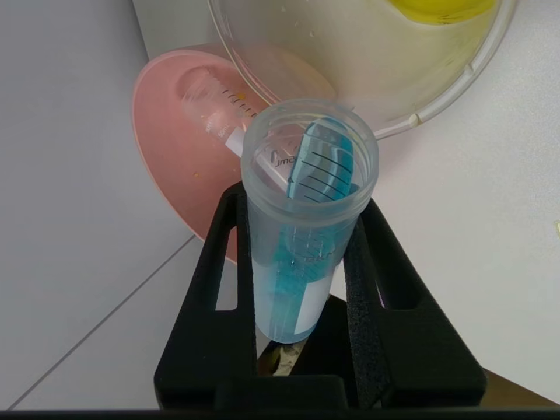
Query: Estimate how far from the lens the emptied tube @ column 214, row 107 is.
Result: 0.234 m
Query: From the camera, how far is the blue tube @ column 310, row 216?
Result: 0.096 m
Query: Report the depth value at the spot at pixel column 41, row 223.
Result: 0.272 m
